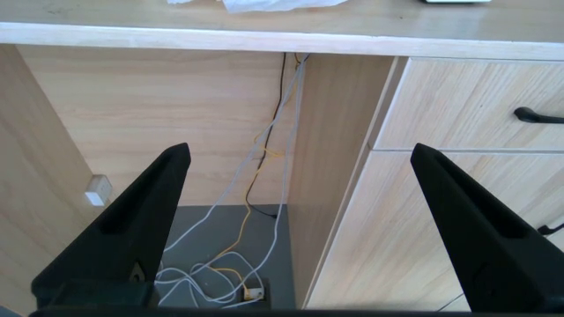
<question>How far does the point at (120, 79) lie from the point of view of this shot? Roughly is fine.</question>
<answer>Somewhere near 0.79 m.</answer>
<question>Calculate the distance from the point at (38, 240) to the point at (95, 175). Roughly is fine.</question>
<answer>Estimated: 0.31 m.</answer>
<question>If I'm looking through this camera, how far away is the point at (137, 53)? Roughly is fine.</question>
<answer>I'd say 0.75 m.</answer>
